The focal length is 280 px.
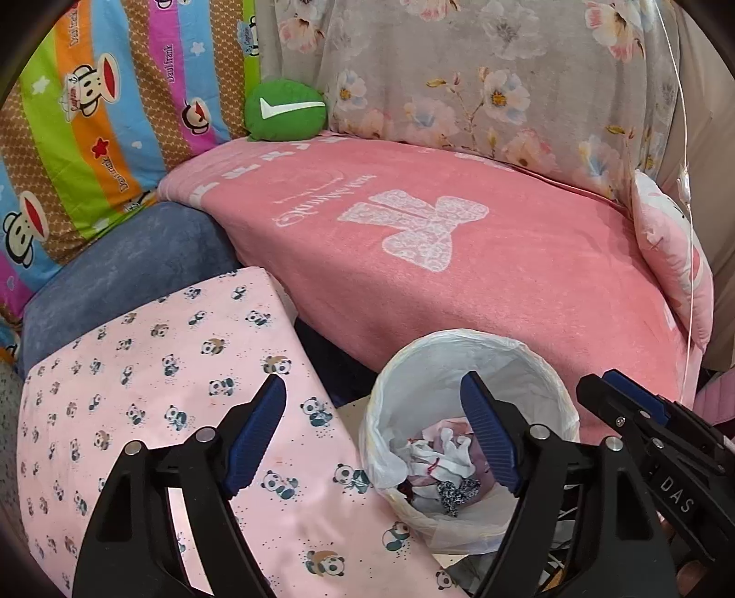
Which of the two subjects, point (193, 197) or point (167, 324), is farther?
point (193, 197)

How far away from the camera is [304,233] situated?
1.466ft

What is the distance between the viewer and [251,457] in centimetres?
7.8

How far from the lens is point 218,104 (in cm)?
75.4

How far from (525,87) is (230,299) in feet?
2.921

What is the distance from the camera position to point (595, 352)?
0.280 m

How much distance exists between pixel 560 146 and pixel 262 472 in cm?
97.1

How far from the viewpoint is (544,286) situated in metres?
0.366

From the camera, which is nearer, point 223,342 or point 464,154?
point 223,342

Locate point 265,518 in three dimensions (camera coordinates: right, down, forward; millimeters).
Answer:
(-99, 197, 187)

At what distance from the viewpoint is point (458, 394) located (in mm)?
406

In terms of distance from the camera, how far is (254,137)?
94.3 centimetres

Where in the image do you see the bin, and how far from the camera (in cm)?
[468,363], 36.2 cm

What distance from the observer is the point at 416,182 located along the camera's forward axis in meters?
0.603

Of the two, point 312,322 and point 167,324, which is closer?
point 167,324

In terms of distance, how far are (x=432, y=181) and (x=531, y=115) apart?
0.402 metres

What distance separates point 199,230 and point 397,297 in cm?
55.7

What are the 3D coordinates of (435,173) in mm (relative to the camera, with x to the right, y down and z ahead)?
(156, -325, 656)
